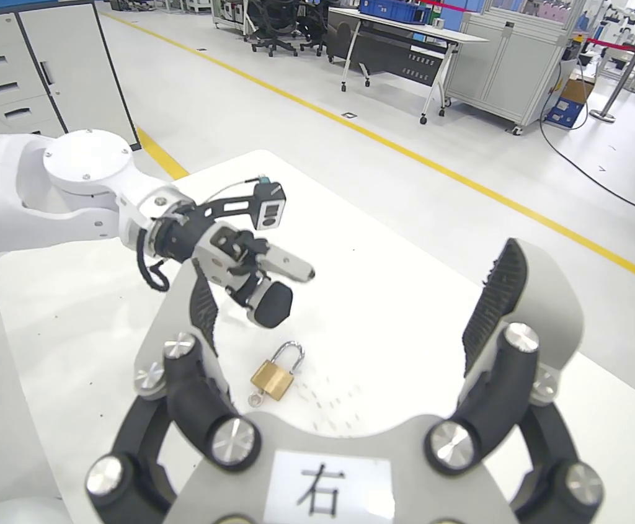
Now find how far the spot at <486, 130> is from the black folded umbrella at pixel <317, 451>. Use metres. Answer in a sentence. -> This image doesn't seem to have a black folded umbrella in it.
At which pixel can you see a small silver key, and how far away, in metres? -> <255, 401>, 0.38 m
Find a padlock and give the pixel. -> <275, 379>
